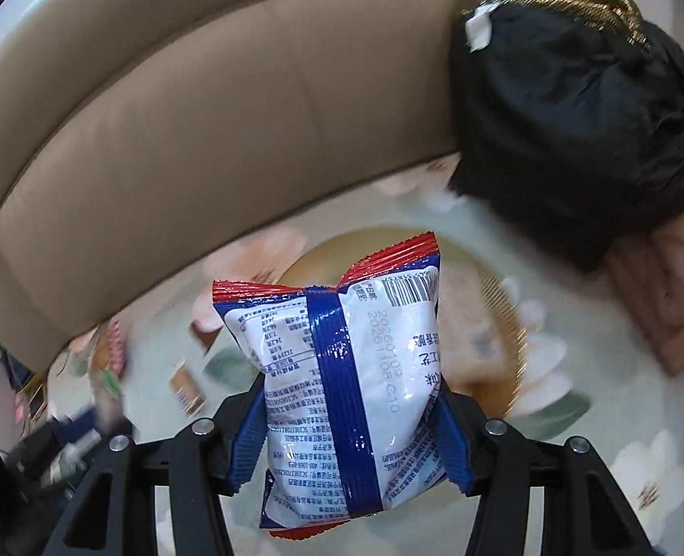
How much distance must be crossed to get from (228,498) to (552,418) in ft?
1.267

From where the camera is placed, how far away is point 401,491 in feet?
0.287

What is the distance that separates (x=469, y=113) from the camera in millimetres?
287

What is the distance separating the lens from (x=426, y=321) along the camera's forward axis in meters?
0.095

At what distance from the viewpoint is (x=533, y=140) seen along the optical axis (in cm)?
21.1

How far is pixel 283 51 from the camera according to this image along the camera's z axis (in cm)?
29.5

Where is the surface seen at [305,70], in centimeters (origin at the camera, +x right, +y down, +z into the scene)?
(-4.8, -26.6, 31.8)

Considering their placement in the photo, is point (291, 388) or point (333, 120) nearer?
point (291, 388)

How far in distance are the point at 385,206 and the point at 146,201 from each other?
0.353 metres

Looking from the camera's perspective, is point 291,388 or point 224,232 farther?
point 224,232

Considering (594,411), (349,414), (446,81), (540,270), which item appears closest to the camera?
(349,414)

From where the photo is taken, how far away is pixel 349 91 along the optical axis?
0.352 metres

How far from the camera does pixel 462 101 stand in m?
0.296

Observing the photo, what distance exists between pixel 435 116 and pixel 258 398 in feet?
1.531

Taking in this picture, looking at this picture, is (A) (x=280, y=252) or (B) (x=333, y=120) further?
(A) (x=280, y=252)

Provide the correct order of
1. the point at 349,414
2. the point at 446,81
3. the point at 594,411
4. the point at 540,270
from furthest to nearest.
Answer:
the point at 446,81 → the point at 540,270 → the point at 594,411 → the point at 349,414

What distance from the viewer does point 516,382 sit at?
22.0cm

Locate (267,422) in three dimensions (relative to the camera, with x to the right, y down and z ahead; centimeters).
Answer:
(-2.5, 4.7, 8.9)

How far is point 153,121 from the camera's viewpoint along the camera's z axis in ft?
0.963

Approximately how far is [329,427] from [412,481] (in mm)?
41

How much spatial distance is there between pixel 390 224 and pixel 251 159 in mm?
215

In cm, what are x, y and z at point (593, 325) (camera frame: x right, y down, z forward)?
(31.1, 5.3, 27.3)

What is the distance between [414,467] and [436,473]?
0.035ft
